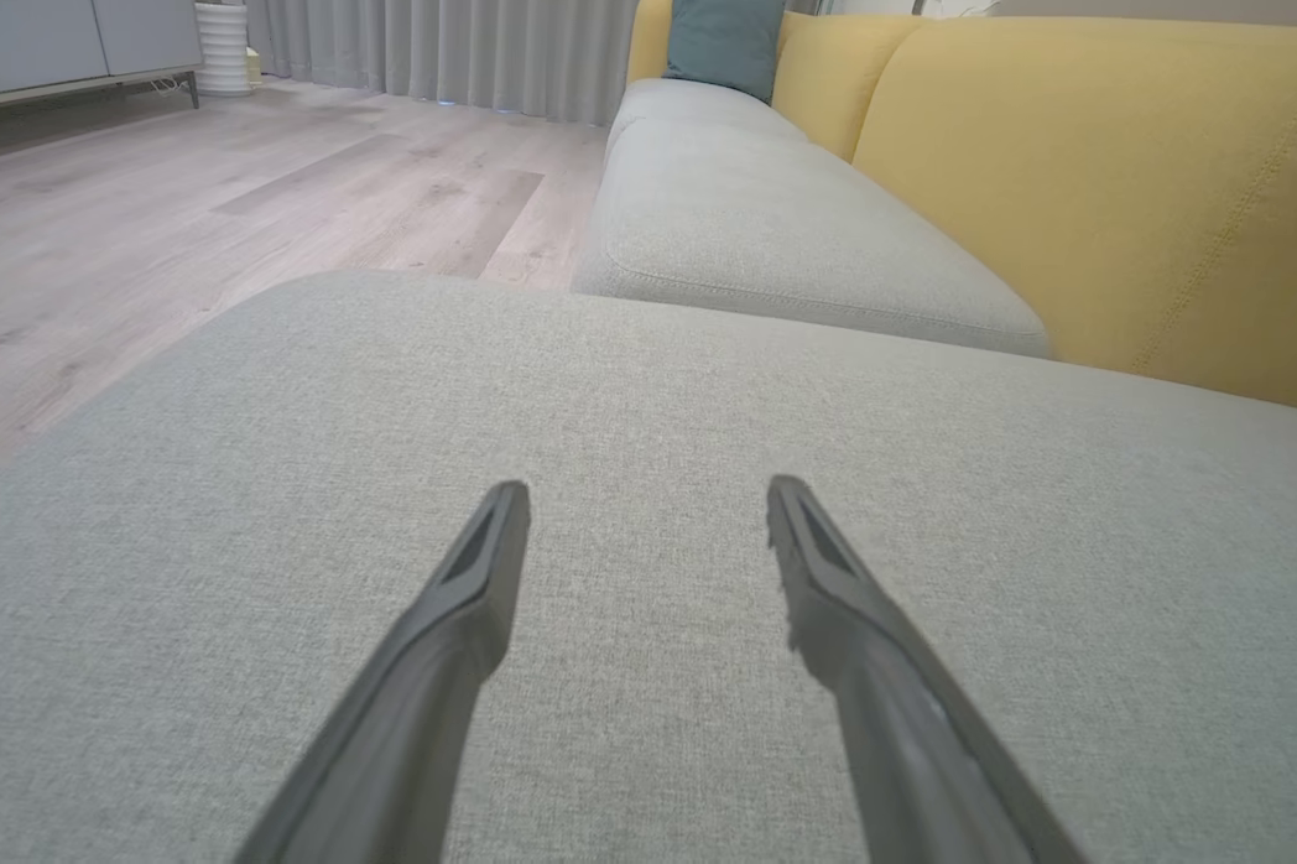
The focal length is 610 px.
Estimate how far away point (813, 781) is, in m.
0.19
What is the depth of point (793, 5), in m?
3.10
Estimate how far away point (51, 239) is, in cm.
125.1
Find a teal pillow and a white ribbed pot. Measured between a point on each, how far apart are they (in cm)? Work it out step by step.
Teal pillow: at (724, 8), depth ≈ 236.8 cm
White ribbed pot: at (224, 17), depth ≈ 250.6 cm
Difference in the image plane ≈ 213.6 cm
Depth difference = 250.6 - 236.8 = 13.8 cm
Total distance = √(difference in the image plane² + depth difference²) = √(213.6² + 13.8²) = 214.0 cm
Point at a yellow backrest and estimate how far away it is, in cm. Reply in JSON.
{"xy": [1175, 168], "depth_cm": 60.9}
